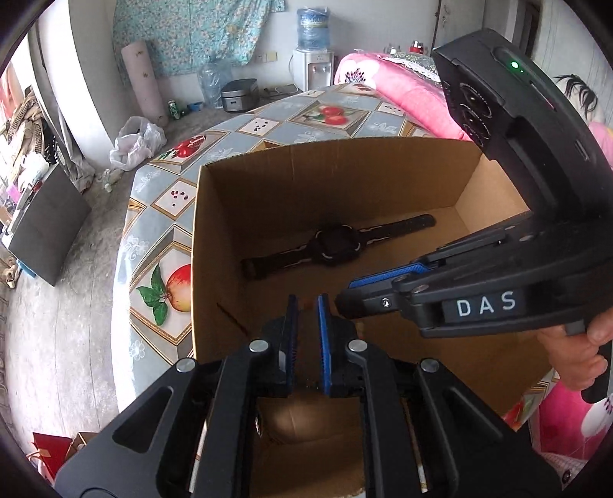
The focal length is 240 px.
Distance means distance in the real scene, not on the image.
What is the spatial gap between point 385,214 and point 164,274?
0.876 ft

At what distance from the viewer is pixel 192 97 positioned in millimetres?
1477

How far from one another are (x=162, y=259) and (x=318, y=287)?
0.612 feet

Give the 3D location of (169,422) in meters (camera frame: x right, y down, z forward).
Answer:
(-0.036, 0.046, 0.039)

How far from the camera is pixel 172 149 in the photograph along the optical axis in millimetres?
374

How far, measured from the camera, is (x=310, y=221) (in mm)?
249

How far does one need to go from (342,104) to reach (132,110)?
1.711m

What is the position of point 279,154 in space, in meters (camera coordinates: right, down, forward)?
(-0.023, -0.072, 0.180)

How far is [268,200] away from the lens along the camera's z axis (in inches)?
8.39

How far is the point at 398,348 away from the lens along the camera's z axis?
0.626 feet

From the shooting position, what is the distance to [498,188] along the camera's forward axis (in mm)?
200

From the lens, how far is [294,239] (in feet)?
0.831

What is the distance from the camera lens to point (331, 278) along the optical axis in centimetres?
22.9

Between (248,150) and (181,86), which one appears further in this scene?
(181,86)

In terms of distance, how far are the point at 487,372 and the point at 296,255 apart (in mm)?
248

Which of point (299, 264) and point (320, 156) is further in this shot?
point (299, 264)

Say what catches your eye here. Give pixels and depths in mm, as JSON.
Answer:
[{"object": "open brown cardboard box", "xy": [337, 184], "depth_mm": 220}]

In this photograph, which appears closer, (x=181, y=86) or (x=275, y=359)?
(x=275, y=359)
